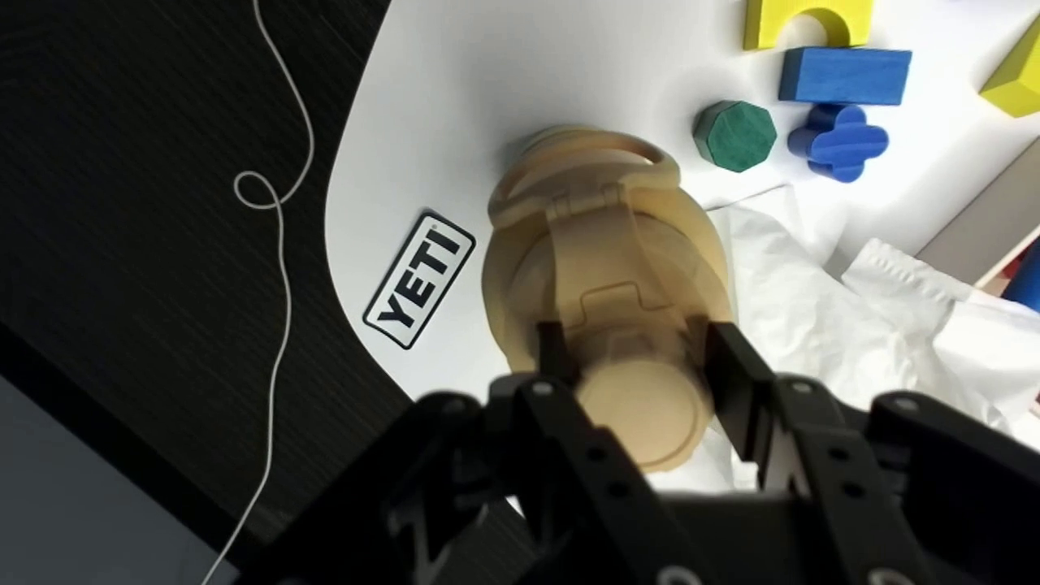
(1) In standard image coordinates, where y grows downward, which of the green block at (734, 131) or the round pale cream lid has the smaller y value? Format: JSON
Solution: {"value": "the green block"}
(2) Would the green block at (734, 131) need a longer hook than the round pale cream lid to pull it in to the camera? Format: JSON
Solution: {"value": "yes"}
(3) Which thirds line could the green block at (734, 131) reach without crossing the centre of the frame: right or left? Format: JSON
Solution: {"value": "right"}
